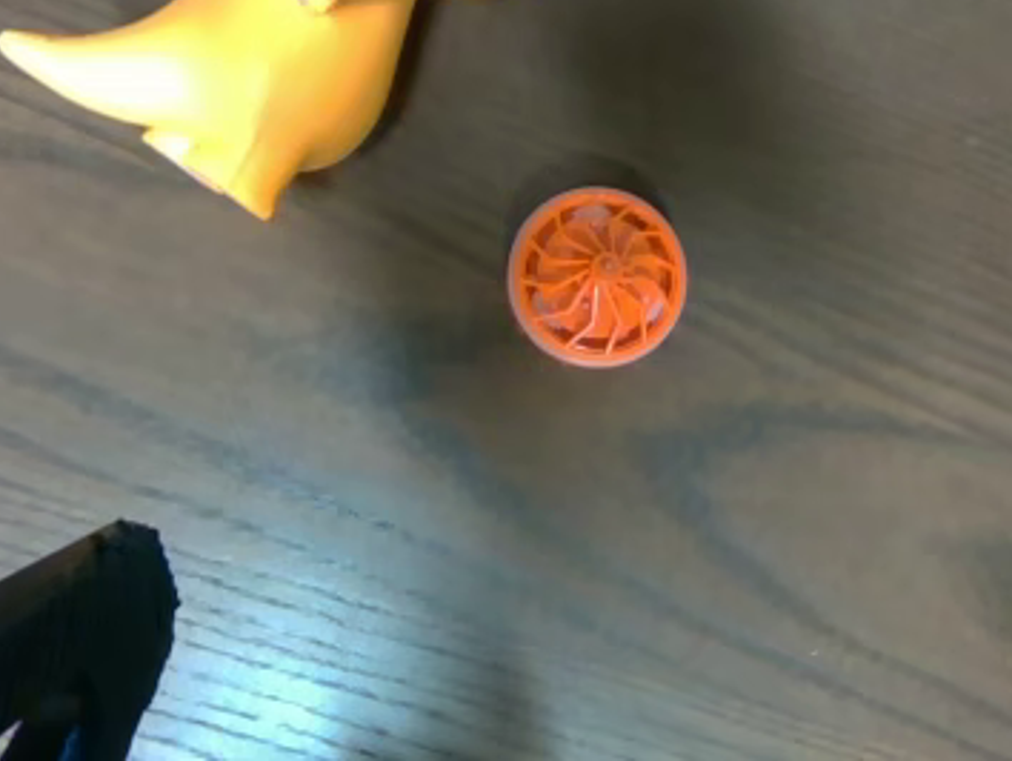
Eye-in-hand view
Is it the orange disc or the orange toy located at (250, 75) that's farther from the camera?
the orange disc
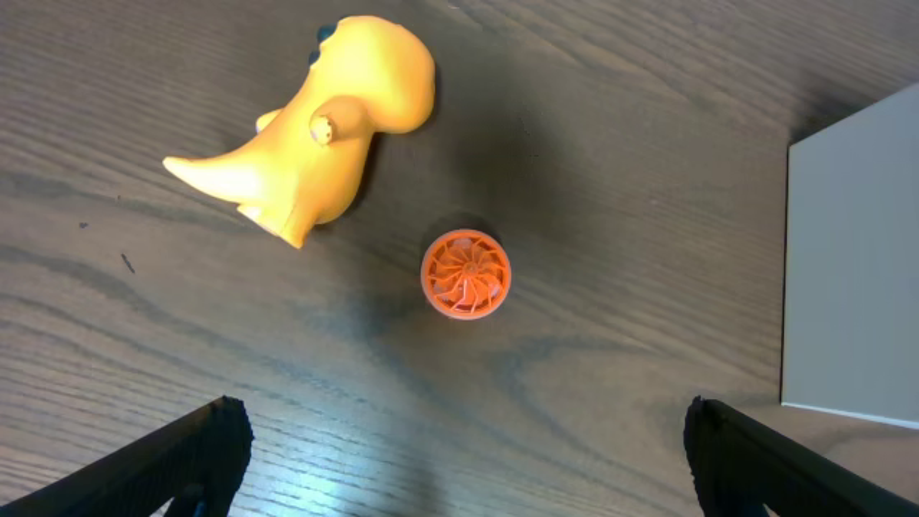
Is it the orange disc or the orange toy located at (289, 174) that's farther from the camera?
the orange disc
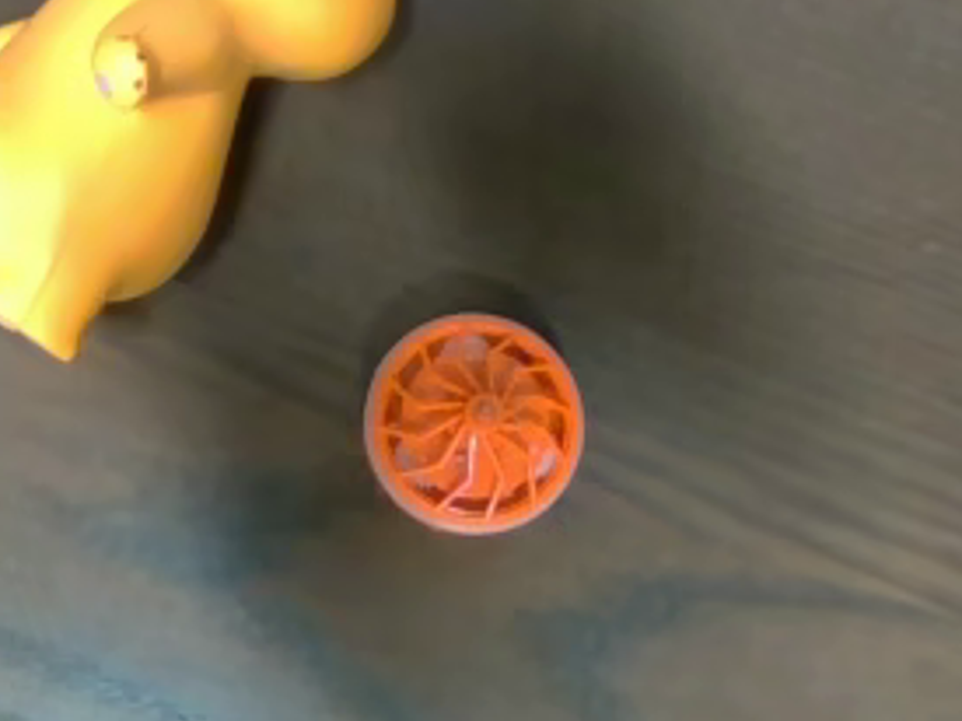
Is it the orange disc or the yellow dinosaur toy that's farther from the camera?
the orange disc
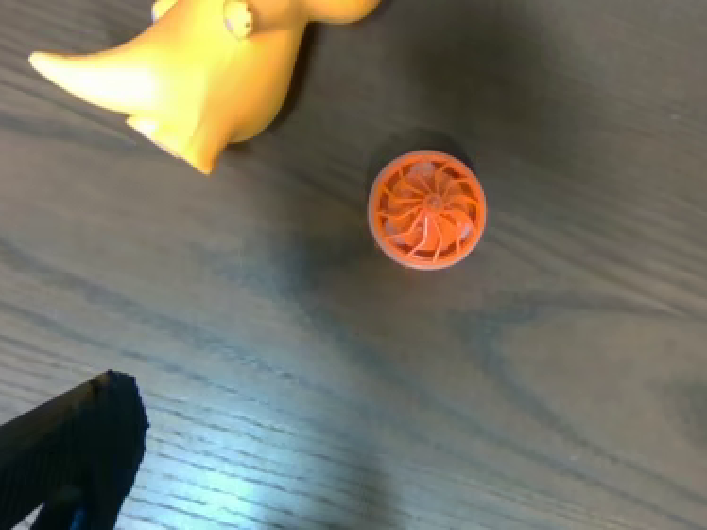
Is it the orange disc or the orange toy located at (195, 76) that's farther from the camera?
the orange disc
